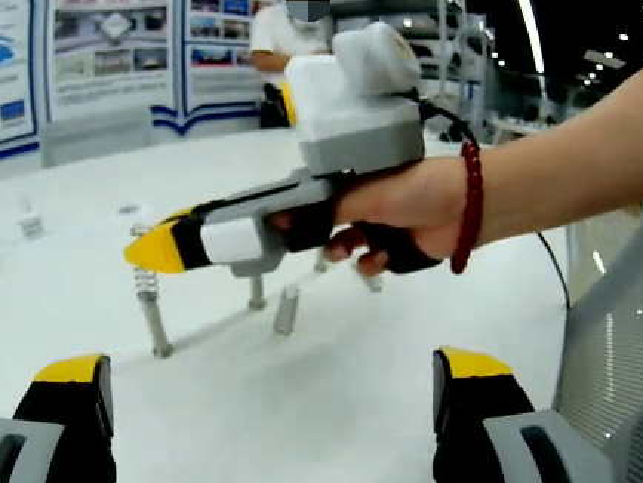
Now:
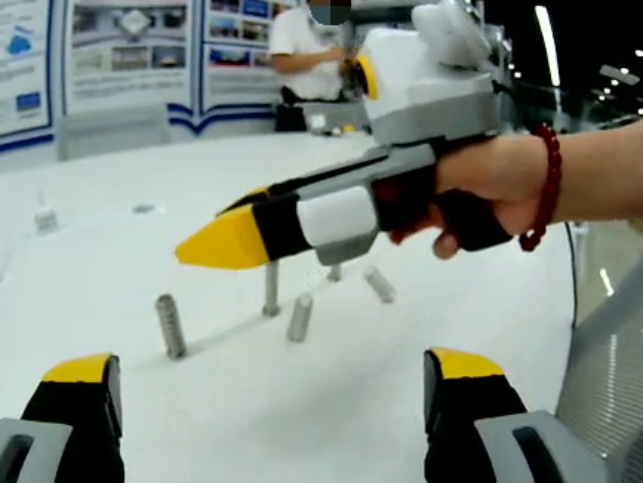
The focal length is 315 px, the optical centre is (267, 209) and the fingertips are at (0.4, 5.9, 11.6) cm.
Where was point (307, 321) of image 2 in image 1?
[295, 313]
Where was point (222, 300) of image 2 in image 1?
[207, 295]
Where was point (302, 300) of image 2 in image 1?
[288, 292]
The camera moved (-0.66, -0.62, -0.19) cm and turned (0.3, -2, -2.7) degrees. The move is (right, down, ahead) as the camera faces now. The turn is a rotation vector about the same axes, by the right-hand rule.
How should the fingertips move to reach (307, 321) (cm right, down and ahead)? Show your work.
Match in image 1: (295, 313)
Lens distortion: small
Without the rotation = (295, 313) rotated by (-0.3, 2, 2.7) degrees = (301, 317)
Disparity in x = 301 - 307 = -6 px, too small to triangulate
Estimated depth ≈ 26.9 cm
Right of the camera ≈ 3.7 cm
Down from the camera ≈ 10.1 cm
Offset = (right, down, depth) - fingertips = (3.7, 10.1, 26.9) - (0.4, 5.9, 11.6) = (3.3, 4.2, 15.3) cm
Between the fingers? no
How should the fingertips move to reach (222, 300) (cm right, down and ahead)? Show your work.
Match in image 1: (207, 295)
Lens distortion: small
Without the rotation = (207, 295) rotated by (-0.3, 2, 2.7) degrees = (214, 294)
Disparity in x = 214 - 222 = -8 px, too small to triangulate
Estimated depth ≈ 29.8 cm
Right of the camera ≈ -4.3 cm
Down from the camera ≈ 8.9 cm
Offset = (right, down, depth) - fingertips = (-4.3, 8.9, 29.8) - (0.4, 5.9, 11.6) = (-4.7, 3.0, 18.2) cm
Between the fingers? no
